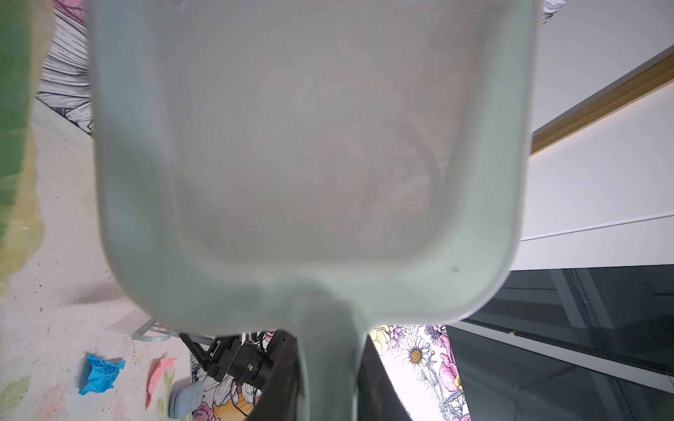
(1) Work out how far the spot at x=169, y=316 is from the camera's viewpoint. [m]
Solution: Roughly 0.109 m.
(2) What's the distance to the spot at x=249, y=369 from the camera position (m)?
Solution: I'd say 0.444 m.
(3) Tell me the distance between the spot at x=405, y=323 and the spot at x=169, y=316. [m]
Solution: It comes to 0.110 m.
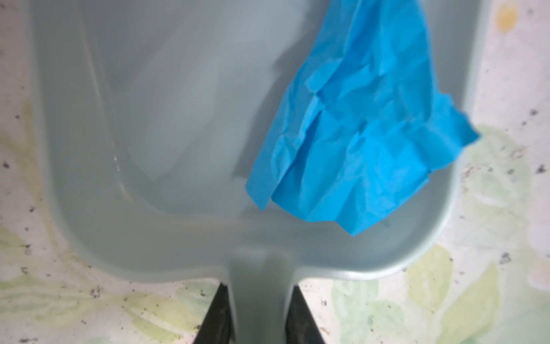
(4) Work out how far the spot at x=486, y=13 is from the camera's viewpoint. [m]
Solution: Roughly 0.077 m.
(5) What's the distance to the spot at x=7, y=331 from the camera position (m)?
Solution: I'd say 0.107 m.
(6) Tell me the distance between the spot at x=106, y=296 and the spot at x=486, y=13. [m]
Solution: It comes to 0.185 m.
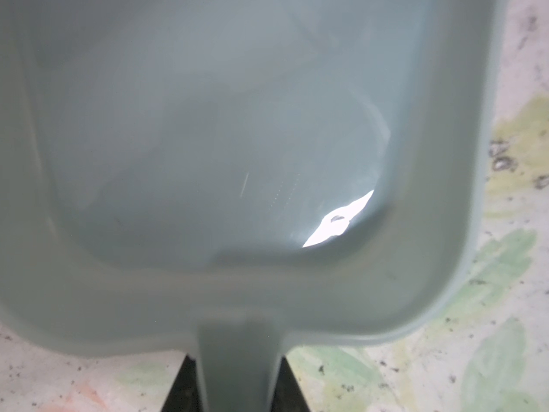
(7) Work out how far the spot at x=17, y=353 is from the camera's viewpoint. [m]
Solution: Roughly 0.099 m.
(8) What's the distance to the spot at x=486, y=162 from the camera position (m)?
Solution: I'd say 0.103 m.
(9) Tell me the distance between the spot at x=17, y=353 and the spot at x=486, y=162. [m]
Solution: It comes to 0.175 m.
